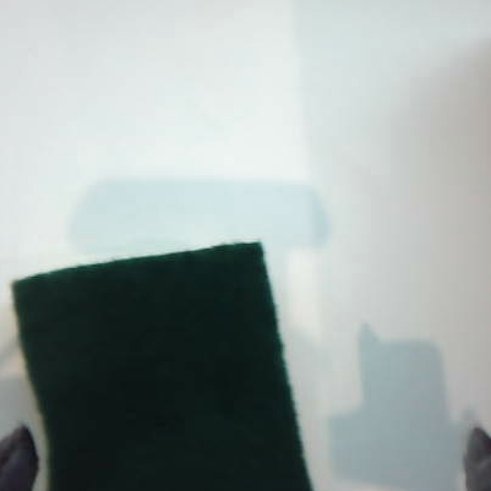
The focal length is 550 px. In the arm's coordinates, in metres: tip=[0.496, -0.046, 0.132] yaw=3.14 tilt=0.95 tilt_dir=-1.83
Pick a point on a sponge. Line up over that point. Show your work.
Sponge: at (154, 361)
Spot straight below the gripper: (188, 449)
Gap right in the image: about -0.012 m
Gap up in the image: about 0.022 m
Image right, in the arm's axes = (cos(yaw), sin(yaw)) = (cos(3.14), sin(3.14)) = (-1.000, 0.002)
Image up, in the arm's axes = (-sin(yaw), cos(yaw)) = (-0.002, -1.000)
Move = gap right * image right + gap up * image up = -0.012 * (-1.000, 0.002) + 0.022 * (-0.002, -1.000) = (0.012, -0.022) m
Target = tip + move = (0.496, -0.046) + (0.012, -0.022) = (0.508, -0.068) m
Distance to move = sqrt(0.012^2 + (-0.022)^2) = 0.025 m
Lined up before moving (within 0.02 m)? 0.025 >= 0.02, so no
